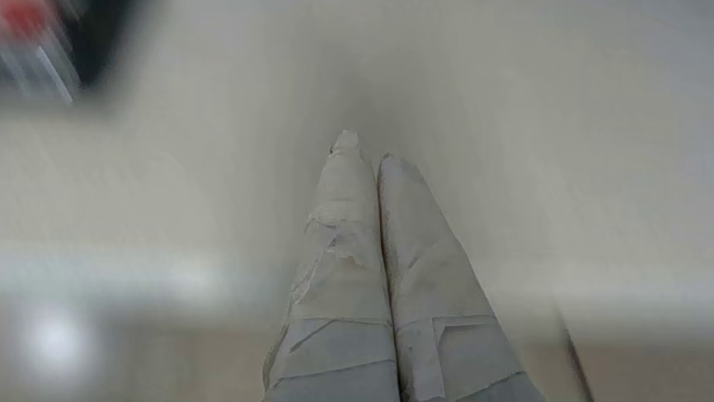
1. I need the actual distance from pixel (68, 30) to pixel (77, 96), not the on-screen one.
2.7 inches
2. If I'm looking through this camera, how far away is pixel (178, 288)?
12.8 inches
3. When you look at this photo, can you tell me which of the two, pixel (453, 183) or pixel (23, 182), is positioned farther away from the camera that took it?
Pixel (453, 183)
4. Between pixel (21, 46) and pixel (199, 280), which is nearer the lens?
Pixel (199, 280)
5. How long would a straight line from pixel (21, 46) to pixel (453, 183) be?
13.8 inches
6. is pixel (77, 96) closer than 8 inches to the camera
(Y/N)
N
